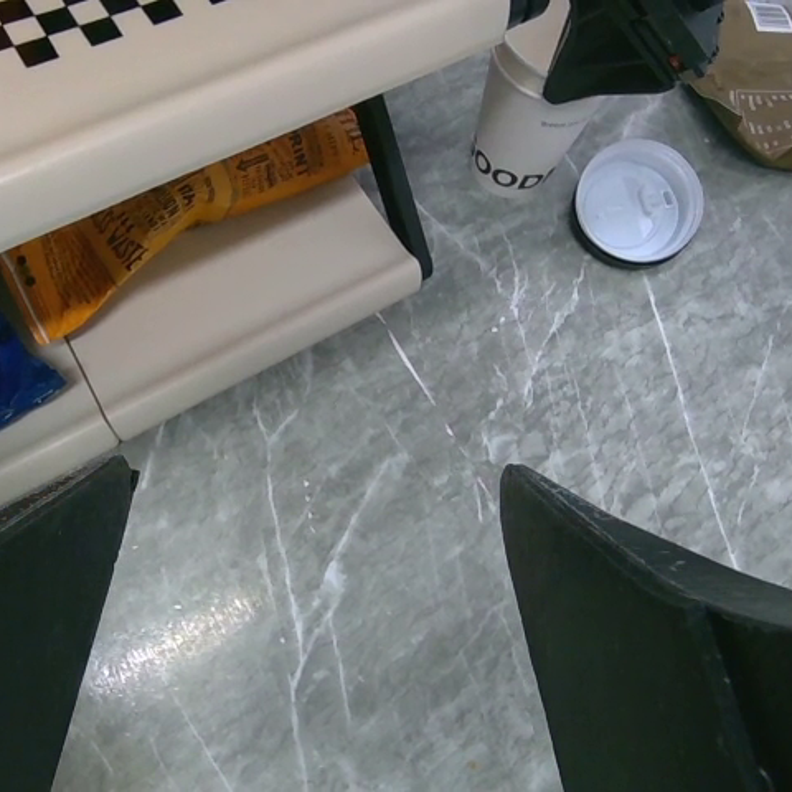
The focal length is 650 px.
How far are the white lid at (x=639, y=198) and the white paper cup at (x=525, y=136) from each other in cm? Just the number. 11.4
How wide should I open the fingers to get around the white lid at (x=639, y=198) in cm? Just the number. 9.1
the depth at the white paper cup at (x=525, y=136) in cm? Just the number. 43.6
